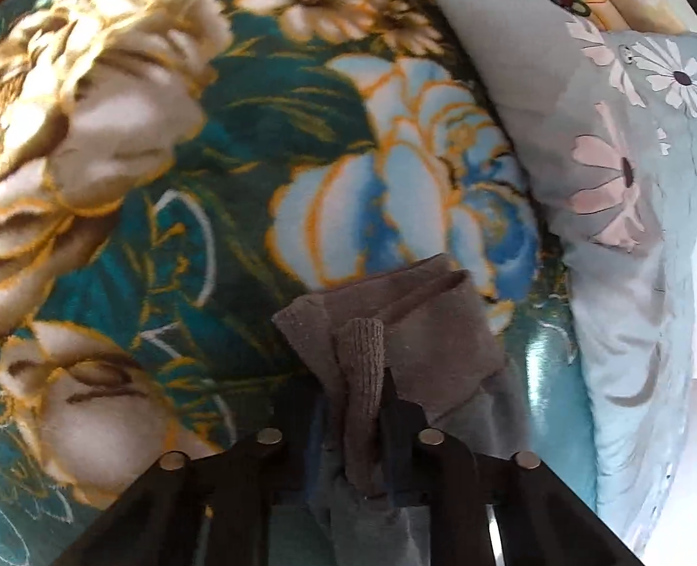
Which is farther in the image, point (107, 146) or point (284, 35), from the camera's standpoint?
point (284, 35)

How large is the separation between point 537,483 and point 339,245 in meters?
0.104

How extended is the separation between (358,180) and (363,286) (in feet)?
0.148

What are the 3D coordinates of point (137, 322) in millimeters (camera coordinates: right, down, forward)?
(-66, 12, 84)

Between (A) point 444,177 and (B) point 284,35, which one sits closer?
(B) point 284,35

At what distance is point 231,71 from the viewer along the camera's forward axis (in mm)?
103

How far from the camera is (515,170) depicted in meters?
0.200

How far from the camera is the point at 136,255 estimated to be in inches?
3.33

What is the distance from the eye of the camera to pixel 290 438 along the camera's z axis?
7.7cm

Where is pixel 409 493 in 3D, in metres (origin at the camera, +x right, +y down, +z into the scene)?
(0.015, 0.049, 0.062)

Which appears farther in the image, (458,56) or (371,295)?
(458,56)

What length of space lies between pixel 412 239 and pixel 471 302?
39 mm

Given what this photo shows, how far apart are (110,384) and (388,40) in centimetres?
21.3

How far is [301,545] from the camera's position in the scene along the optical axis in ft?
0.342

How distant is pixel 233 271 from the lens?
0.102 metres

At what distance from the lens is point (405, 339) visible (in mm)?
124

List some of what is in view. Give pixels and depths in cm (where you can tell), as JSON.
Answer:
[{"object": "grey garment", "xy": [422, 331], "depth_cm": 12.7}, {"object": "teal floral blanket", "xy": [216, 258], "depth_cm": 9.9}, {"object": "pale blue daisy-print quilt", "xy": [621, 145]}]

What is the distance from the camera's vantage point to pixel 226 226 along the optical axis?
0.334 feet
